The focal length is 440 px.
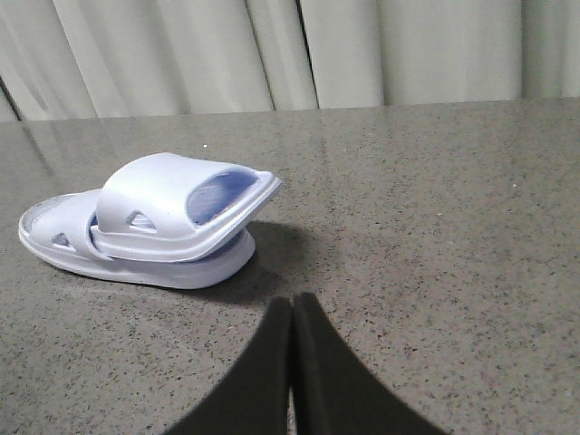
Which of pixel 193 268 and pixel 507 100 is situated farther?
pixel 507 100

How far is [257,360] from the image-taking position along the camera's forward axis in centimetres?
8.2

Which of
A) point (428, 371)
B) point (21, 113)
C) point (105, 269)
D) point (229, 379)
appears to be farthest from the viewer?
point (21, 113)

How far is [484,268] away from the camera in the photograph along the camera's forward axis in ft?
1.028

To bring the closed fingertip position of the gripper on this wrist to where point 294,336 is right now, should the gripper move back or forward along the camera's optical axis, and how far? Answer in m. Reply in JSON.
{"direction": "back", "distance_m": 0.026}

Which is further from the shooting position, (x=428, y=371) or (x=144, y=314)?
(x=144, y=314)

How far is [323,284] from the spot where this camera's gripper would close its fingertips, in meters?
0.216

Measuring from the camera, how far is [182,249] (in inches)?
12.39

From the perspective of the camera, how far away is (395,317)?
290mm

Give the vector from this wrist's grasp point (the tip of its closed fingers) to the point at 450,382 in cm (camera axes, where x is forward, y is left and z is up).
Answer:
(12.8, -8.6, -6.4)

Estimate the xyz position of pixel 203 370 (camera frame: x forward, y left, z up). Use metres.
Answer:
(0.286, 0.058, -0.104)

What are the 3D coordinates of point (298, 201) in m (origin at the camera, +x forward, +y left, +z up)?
(0.441, -0.005, 0.007)

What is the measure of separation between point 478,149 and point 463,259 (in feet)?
0.580

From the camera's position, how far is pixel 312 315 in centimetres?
9.9

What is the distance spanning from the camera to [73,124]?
2.747ft

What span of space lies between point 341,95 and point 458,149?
0.718 feet

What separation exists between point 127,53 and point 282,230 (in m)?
0.512

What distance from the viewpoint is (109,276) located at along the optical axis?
0.385 metres

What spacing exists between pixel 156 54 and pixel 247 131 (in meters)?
0.228

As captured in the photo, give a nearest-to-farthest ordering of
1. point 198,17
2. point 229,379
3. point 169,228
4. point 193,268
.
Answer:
point 229,379 → point 169,228 → point 193,268 → point 198,17

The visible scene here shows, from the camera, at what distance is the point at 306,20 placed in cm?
59.4

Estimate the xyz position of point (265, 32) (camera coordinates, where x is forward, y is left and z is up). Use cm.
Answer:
(63.6, 4.0, 25.1)

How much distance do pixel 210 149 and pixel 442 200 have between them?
1.082ft

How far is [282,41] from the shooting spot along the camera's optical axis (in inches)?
24.60

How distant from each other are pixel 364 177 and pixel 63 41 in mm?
645

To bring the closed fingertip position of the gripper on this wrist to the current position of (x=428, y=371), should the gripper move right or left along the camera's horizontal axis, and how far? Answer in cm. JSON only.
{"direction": "right", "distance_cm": 7.6}

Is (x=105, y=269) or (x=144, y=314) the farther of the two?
(x=105, y=269)
